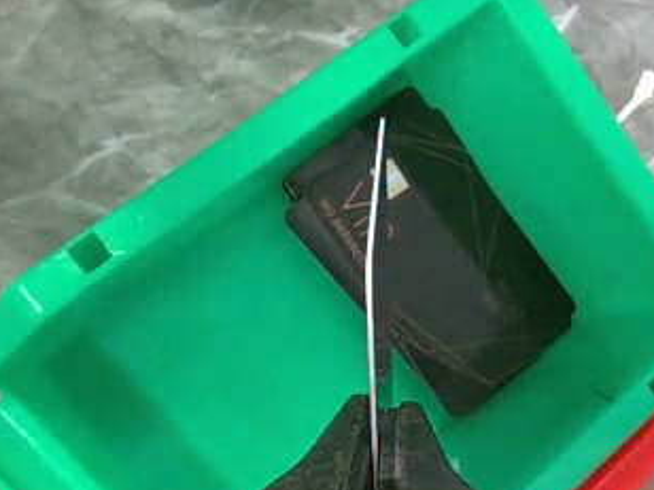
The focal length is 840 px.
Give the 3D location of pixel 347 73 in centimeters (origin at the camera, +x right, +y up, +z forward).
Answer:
(0.5, 4.0, 19.8)

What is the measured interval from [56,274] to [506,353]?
0.474ft

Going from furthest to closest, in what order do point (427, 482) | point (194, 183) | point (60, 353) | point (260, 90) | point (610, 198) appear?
1. point (260, 90)
2. point (60, 353)
3. point (610, 198)
4. point (194, 183)
5. point (427, 482)

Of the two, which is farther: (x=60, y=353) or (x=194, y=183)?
(x=60, y=353)

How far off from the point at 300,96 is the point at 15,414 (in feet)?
0.336

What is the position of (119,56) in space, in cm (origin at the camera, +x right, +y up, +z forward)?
(-6.2, 5.7, 26.8)

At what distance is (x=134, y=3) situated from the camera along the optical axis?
270mm

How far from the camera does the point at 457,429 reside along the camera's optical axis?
0.263 metres

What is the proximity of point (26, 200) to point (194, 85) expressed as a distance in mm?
61

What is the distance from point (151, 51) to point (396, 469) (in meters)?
0.198

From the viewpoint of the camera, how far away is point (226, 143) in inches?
7.49

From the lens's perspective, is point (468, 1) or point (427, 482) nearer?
point (427, 482)

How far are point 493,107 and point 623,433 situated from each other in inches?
3.88

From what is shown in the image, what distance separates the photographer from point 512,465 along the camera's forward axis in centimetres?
21.4

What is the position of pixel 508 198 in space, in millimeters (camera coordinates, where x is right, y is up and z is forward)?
(58, 15, 264)

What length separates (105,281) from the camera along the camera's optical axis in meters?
0.195

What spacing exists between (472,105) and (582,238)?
0.052 meters

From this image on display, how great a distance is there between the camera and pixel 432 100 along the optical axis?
26.8 centimetres

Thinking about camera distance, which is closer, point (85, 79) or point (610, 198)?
point (610, 198)

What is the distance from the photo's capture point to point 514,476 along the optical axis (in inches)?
8.20

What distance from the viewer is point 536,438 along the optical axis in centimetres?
21.8

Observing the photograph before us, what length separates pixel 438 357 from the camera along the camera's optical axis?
261 millimetres

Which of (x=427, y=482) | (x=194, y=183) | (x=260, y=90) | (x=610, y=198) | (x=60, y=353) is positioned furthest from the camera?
(x=260, y=90)
